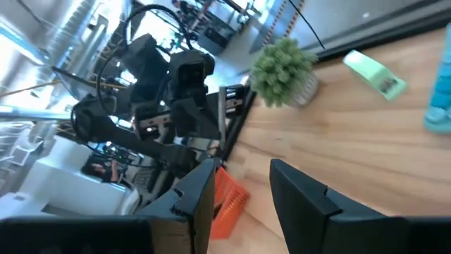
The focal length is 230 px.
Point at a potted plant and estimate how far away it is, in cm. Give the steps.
Location: (284, 80)
Endpoints: (283, 38), (283, 104)
Span in pixels = 104 - 38 = 66 px
Physical span ≈ 13.5 cm
Distance = focal length * physical span / span in pixels = 230 * 13.5 / 66 = 47.0 cm
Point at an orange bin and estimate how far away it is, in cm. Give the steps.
Location: (232, 195)
Endpoints: (227, 237), (232, 179)
Span in pixels = sqrt((232 - 227)^2 + (237 - 179)^2) = 58 px
Physical span ≈ 13.6 cm
Distance = focal length * physical span / span in pixels = 230 * 13.6 / 58 = 53.9 cm
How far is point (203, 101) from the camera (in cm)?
35.3
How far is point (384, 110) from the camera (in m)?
0.35
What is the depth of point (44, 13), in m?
4.07
